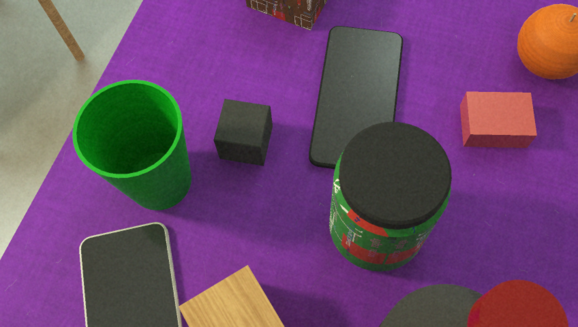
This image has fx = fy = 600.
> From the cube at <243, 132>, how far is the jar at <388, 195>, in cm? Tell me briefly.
I'd say 16.7 centimeters.
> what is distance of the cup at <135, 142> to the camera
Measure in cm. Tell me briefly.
53.8 centimeters, roughly.
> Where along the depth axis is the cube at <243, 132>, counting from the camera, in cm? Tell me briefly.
Around 52.7 centimeters.
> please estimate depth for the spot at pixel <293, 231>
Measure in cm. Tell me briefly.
It's about 53.4 centimeters away.
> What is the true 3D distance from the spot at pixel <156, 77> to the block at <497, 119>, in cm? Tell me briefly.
I get 32.9 centimeters.
